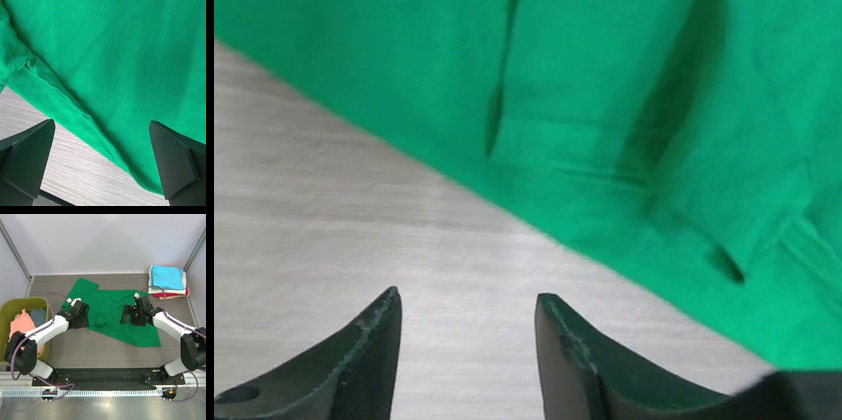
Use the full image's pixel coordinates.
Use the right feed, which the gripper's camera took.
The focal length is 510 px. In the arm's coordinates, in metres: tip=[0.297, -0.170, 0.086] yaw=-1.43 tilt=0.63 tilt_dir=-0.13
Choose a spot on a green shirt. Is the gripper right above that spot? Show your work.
Green shirt: at (649, 85)
Going straight down, the gripper lands at: (442, 240)
Offset right in the picture ≈ 0.086 m
Offset up in the picture ≈ 0.064 m
Picture right, in the arm's axes = (cos(yaw), sin(yaw)) = (cos(-1.43), sin(-1.43)) = (0.140, -0.990)
Picture up, in the arm's axes = (-sin(yaw), cos(yaw)) = (0.990, 0.140)
Move = offset right × picture right + offset up × picture up = 0.086 × (0.140, -0.990) + 0.064 × (0.990, 0.140) = (0.075, -0.076) m
New position = tip + move = (0.297, -0.170) + (0.075, -0.076) = (0.372, -0.246) m
Length of the move = √(0.075² + (-0.076)²) = 0.107 m
Lined up (within 0.02 m)? 0.107 ≥ 0.02, so no
